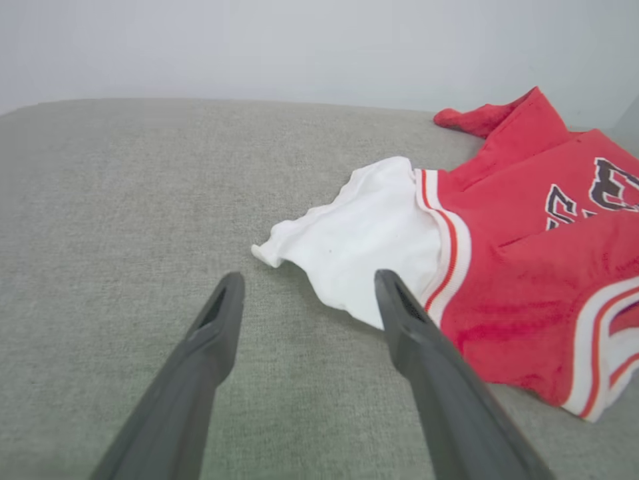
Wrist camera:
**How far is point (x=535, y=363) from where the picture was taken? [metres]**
around 0.169 m

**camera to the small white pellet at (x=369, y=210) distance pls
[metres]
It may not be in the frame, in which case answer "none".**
none

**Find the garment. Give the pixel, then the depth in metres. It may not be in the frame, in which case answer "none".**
(x=555, y=279), 0.197 m

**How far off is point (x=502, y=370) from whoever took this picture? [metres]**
around 0.169 m

